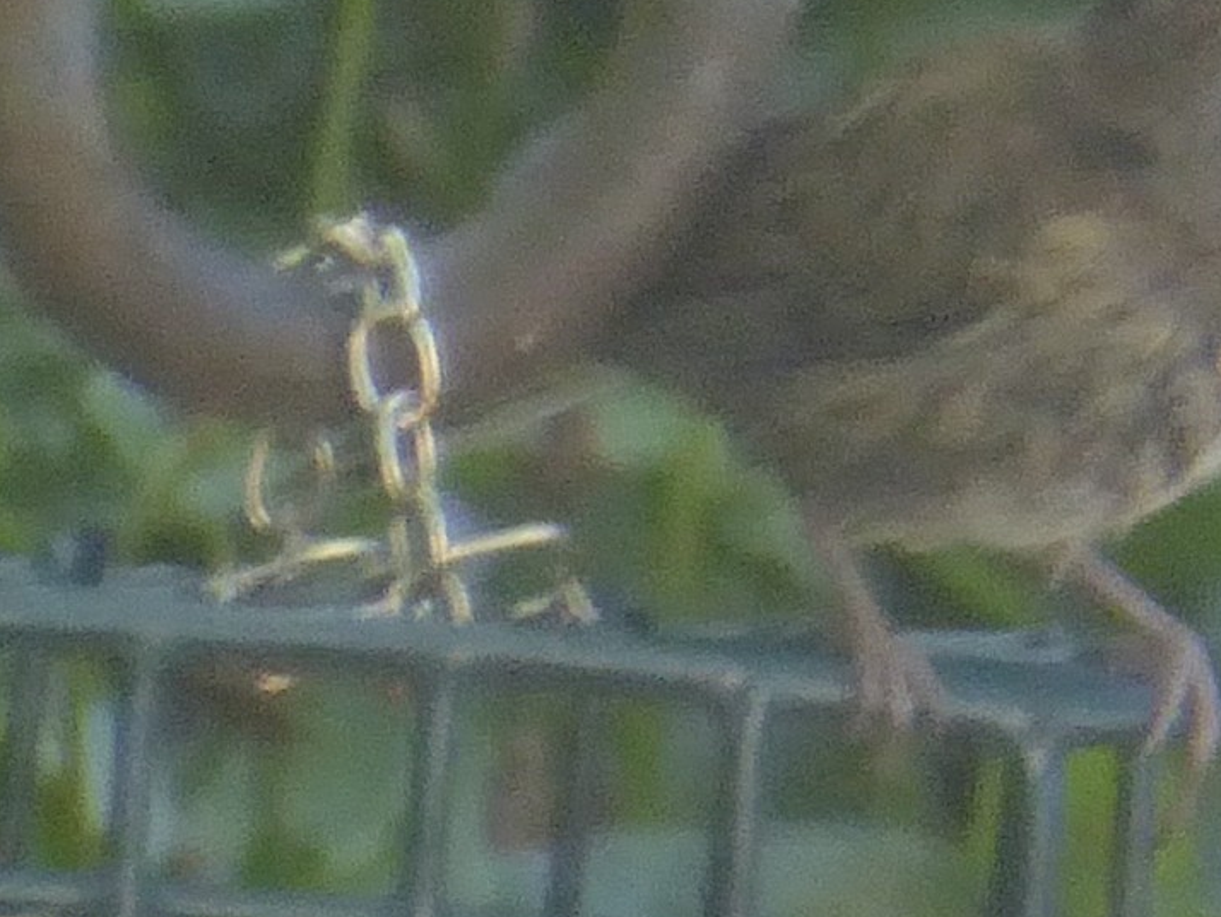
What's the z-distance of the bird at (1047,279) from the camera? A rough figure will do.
roughly 61cm
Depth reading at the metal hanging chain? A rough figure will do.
roughly 51cm
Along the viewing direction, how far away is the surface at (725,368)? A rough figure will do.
roughly 61cm
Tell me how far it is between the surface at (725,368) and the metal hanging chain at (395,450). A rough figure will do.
roughly 10cm
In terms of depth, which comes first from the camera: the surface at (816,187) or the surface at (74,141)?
the surface at (74,141)
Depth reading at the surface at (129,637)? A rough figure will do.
roughly 49cm
